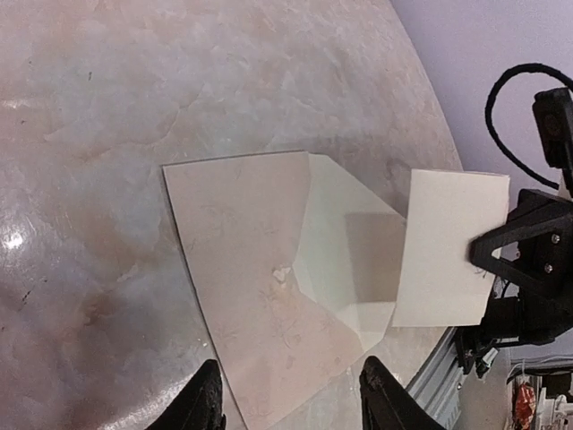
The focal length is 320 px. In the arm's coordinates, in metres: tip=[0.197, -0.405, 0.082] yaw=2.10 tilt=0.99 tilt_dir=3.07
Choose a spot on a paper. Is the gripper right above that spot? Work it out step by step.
Paper: at (457, 206)
Where the gripper would land: (195, 348)
Gap right in the picture ≈ 0.113 m
Gap up in the picture ≈ 0.074 m
Picture right, in the arm's axes = (cos(yaw), sin(yaw)) = (cos(2.10), sin(2.10)) = (-0.505, 0.863)
Picture up, in the arm's axes = (-sin(yaw), cos(yaw)) = (-0.863, -0.505)
Move = gap right * picture right + gap up * picture up = 0.113 * (-0.505, 0.863) + 0.074 * (-0.863, -0.505) = (-0.121, 0.060) m
New position = tip + move = (0.197, -0.405) + (-0.121, 0.060) = (0.076, -0.345) m
Distance to move = sqrt((-0.121)^2 + 0.060^2) = 0.135 m
Lined up (within 0.02 m)? 0.135 >= 0.02, so no
